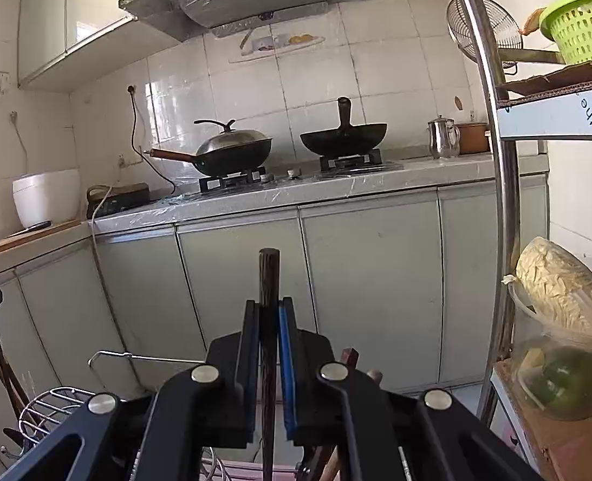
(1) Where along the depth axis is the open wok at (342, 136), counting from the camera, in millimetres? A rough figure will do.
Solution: roughly 1020 mm
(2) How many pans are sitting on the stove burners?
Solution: There are two pans on the burners.
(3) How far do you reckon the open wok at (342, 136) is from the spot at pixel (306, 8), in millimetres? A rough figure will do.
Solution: roughly 731 mm
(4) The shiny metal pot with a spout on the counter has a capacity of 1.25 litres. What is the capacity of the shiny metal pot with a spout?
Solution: The metal pot has a capacity of 1.25 litres.
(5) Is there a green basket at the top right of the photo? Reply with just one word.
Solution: Yes
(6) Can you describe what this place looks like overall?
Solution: This is a kitchen with pale tiled walls and a long counter above light-coloured cabinet doors. Cookware sits on the counter beneath a range hood, and a metal-framed shelf holding food and containers stands on the right. Dark gripper parts and a wire rack are in the foreground.
